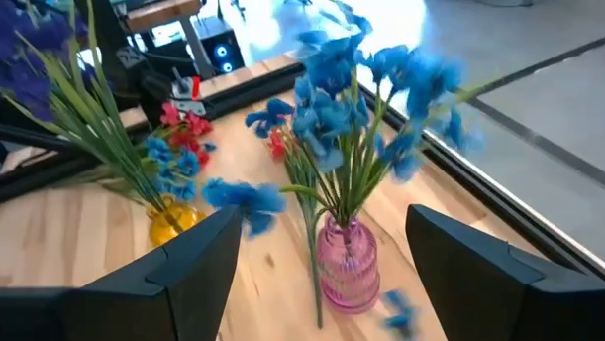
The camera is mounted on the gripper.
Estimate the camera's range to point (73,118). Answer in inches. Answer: 10.9
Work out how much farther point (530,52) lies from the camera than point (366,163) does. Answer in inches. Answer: 77.1
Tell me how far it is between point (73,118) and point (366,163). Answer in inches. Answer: 9.9
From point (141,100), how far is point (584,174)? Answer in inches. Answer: 70.0
